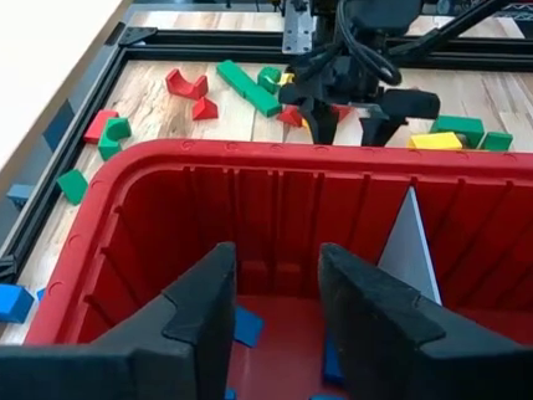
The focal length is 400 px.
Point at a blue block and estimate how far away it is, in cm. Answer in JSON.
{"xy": [9, 303], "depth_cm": 40.5}
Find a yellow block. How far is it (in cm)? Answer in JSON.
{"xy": [445, 138], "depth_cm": 52.8}
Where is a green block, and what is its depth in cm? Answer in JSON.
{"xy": [72, 184], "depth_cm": 52.0}
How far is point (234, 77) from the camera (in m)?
0.657
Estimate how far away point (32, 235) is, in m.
0.482
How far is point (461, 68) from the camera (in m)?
0.670
